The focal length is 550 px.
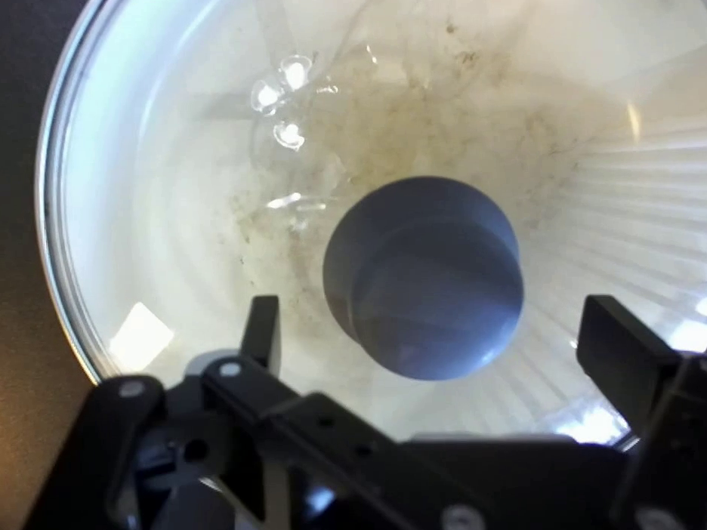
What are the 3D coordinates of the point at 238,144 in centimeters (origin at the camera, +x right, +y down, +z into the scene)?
(-5.6, -5.8, 26.4)

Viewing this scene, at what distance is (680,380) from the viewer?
114mm

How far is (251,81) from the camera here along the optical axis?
0.834ft

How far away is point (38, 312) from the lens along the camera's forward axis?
0.948ft

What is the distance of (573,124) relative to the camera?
271mm

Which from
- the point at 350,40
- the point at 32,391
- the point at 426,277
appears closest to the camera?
the point at 426,277

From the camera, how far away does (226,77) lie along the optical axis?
0.253m

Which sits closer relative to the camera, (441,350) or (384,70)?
(441,350)

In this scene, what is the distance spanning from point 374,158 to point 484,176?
0.056 m

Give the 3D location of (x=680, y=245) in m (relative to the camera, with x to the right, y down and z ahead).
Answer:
(0.156, -0.009, 0.274)

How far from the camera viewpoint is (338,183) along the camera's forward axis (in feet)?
0.903

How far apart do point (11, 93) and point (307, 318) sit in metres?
0.179

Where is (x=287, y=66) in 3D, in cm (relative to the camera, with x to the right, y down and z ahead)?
(-3.1, -9.1, 25.3)

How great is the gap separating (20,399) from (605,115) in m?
0.343

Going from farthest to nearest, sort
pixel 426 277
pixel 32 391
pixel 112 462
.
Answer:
pixel 32 391 > pixel 426 277 > pixel 112 462

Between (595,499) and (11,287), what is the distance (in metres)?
0.294

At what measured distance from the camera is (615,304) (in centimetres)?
15.3

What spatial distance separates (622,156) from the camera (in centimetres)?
27.4

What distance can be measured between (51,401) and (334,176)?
20.6 cm

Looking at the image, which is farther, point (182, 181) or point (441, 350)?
point (182, 181)

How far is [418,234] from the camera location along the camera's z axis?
175 mm
